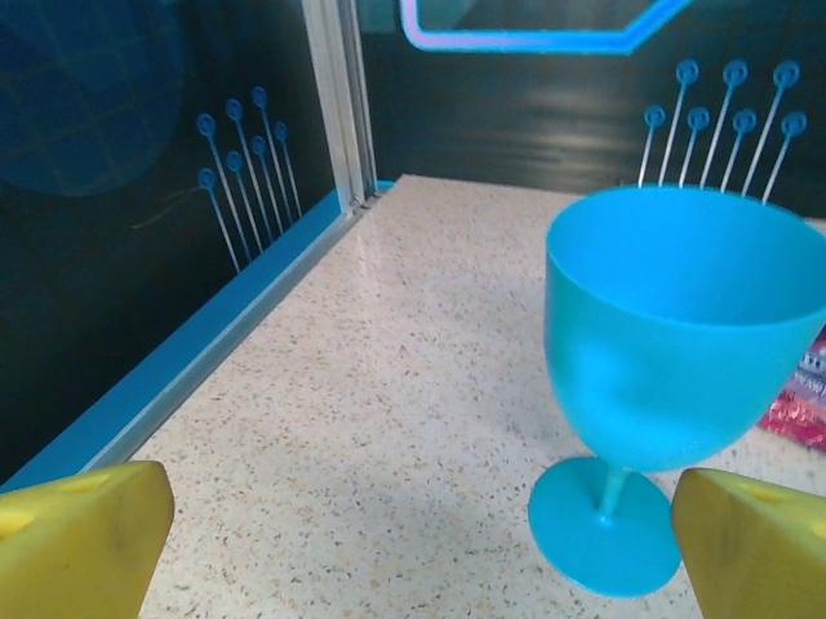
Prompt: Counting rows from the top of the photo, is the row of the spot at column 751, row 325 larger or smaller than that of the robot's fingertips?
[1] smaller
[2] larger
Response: [1] smaller

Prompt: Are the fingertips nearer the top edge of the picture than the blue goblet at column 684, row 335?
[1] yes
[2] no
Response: [2] no

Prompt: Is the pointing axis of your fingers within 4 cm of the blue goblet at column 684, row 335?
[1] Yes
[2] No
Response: [2] No

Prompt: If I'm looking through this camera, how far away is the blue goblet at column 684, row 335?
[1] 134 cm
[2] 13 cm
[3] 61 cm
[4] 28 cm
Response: [2] 13 cm

